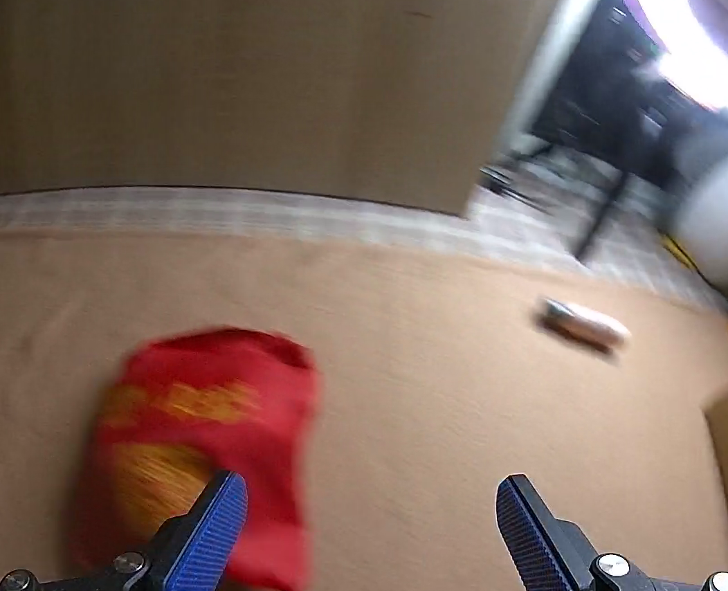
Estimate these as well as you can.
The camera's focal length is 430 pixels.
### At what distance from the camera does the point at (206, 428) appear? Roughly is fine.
0.15 m

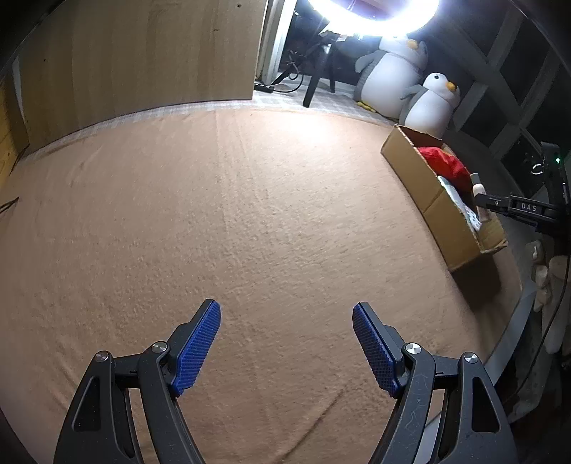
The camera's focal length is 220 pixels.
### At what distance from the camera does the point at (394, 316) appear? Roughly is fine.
0.20 m

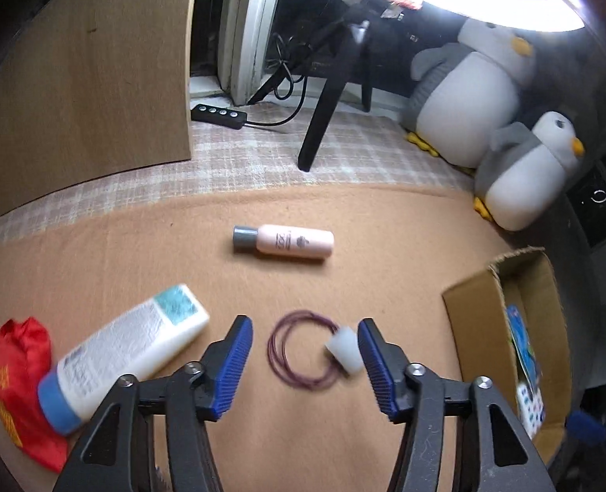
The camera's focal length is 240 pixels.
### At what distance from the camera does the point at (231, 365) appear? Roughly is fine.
0.08 m

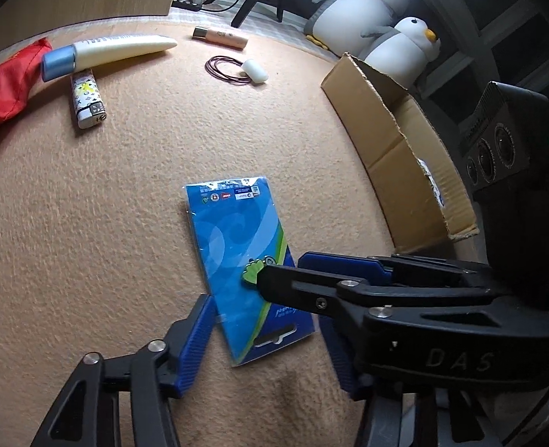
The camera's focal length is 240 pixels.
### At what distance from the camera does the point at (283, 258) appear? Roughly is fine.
0.15 m

